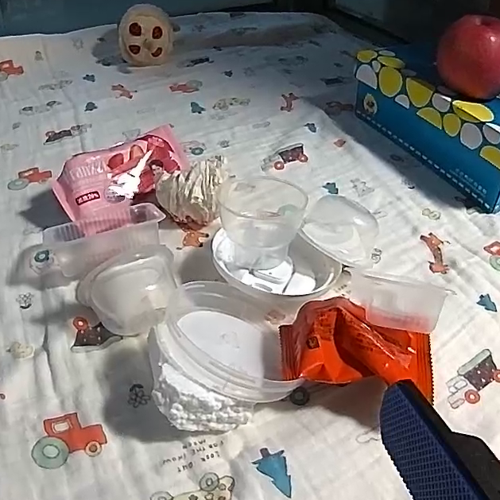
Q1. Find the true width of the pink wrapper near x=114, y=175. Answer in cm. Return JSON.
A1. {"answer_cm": 4.9}

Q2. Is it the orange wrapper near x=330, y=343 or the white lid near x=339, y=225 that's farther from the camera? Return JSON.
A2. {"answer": "white lid"}

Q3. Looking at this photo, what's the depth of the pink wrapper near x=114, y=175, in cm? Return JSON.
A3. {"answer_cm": 41.5}

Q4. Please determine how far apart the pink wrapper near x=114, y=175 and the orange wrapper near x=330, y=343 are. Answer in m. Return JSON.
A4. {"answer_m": 0.237}

